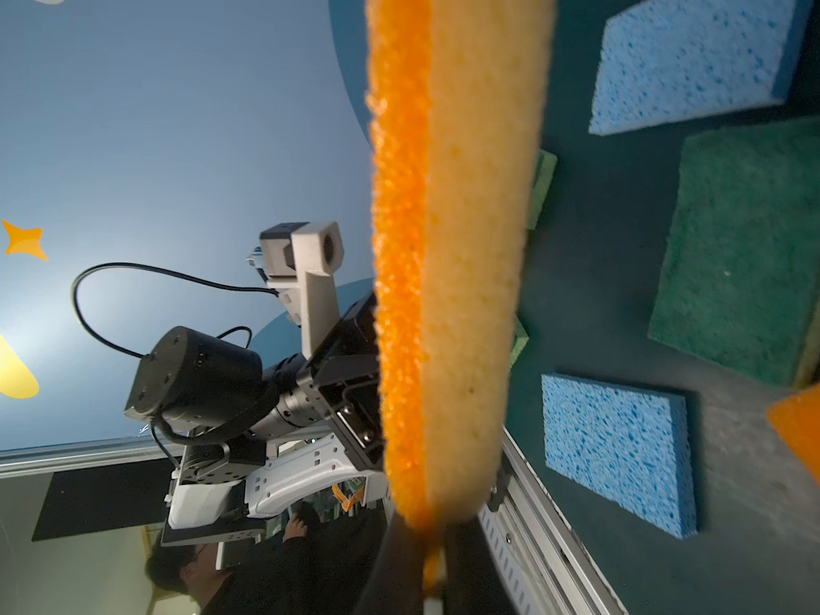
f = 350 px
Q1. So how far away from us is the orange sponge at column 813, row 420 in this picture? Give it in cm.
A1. Looks like 14.9 cm.

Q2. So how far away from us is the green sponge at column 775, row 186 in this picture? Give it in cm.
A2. Looks like 16.1 cm.

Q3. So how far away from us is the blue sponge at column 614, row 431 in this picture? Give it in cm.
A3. Looks like 24.7 cm.

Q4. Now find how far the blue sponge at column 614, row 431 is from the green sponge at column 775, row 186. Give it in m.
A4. Straight line: 0.165 m.

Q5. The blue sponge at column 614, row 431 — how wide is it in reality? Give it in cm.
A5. Probably around 7.9 cm.

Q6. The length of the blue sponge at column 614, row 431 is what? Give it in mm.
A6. About 113 mm, I think.

